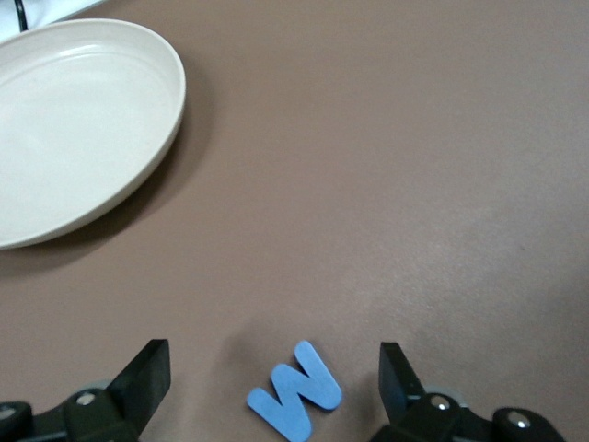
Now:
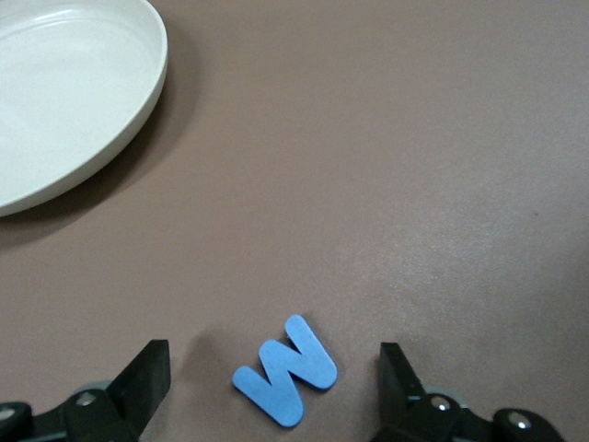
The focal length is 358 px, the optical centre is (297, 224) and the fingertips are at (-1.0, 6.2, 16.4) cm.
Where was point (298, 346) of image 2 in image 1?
[306, 370]
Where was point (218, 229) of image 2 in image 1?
[232, 258]
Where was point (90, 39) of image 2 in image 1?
[111, 72]
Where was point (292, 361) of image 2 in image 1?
[300, 383]
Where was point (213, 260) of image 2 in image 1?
[227, 287]
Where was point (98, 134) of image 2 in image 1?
[119, 165]
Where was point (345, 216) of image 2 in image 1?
[349, 248]
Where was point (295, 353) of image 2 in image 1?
[304, 376]
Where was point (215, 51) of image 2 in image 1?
[228, 86]
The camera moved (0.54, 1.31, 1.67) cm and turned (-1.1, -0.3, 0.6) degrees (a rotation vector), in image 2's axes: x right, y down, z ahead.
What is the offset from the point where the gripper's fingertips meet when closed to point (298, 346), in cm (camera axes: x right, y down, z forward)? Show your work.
In image 1: (306, 370)
Lens distortion: small
With the camera's turn undone = (306, 370) rotated by (1.1, 0.3, -0.6) degrees = (309, 362)
Shift in y = 362 − 346 = 16 px
Pixels from centre = 362 − 224 = 138 px
Depth = (focal length × move down − pixels from centre × move ahead) ÷ shift = (358 × 1.31 − 138 × 1.67) ÷ 16 = (468.98 − 230.46) ÷ 16 = 238.52 ÷ 16 = 14.9 cm
Right of the camera = (x − centre x) × depth ÷ focal length = (298 − 297) × 14.9 ÷ 358 = 0.0 cm
Down from the camera = (y − centre y) × depth ÷ focal length = (346 − 224) × 14.9 ÷ 358 = 5.1 cm
Offset = (right, down, depth) − fingertips = (0.0, 5.1, 14.9) − (-1.0, 6.2, 16.4) = (1.0, -1.1, -1.5) cm
Between the fingers? maybe
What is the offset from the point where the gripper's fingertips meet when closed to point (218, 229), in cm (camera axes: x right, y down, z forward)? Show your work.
In image 1: (232, 258)
Lens distortion: small
With the camera's turn undone = (232, 258) rotated by (1.1, 0.3, -0.6) degrees = (234, 252)
Shift in y = 252 − 229 = 23 px
Pixels from centre = 252 − 224 = 28 px
Depth = (focal length × move down − pixels from centre × move ahead) ÷ shift = (358 × 1.31 − 28 × 1.67) ÷ 23 = (468.98 − 46.76) ÷ 23 = 422.22 ÷ 23 = 18.4 cm
Right of the camera = (x − centre x) × depth ÷ focal length = (218 − 297) × 18.4 ÷ 358 = -4.1 cm
Down from the camera = (y − centre y) × depth ÷ focal length = (229 − 224) × 18.4 ÷ 358 = 0.3 cm
Offset = (right, down, depth) − fingertips = (-4.1, 0.3, 18.4) − (-1.0, 6.2, 16.4) = (-3.1, -5.9, 2.0) cm
Between the fingers? no
